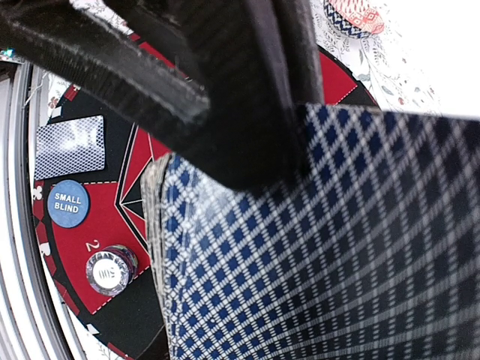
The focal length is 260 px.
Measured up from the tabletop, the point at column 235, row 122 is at twenty-three centimetres.
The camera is twenty-six centimetres above the tabletop.
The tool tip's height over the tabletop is sixteen centimetres.
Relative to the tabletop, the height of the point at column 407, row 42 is zero centimetres.
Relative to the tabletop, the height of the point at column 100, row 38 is twenty-two centimetres.
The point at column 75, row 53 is twenty-two centimetres above the tabletop.
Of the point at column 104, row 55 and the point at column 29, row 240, the point at column 104, row 55 is higher.
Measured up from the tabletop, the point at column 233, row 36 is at twenty-four centimetres.
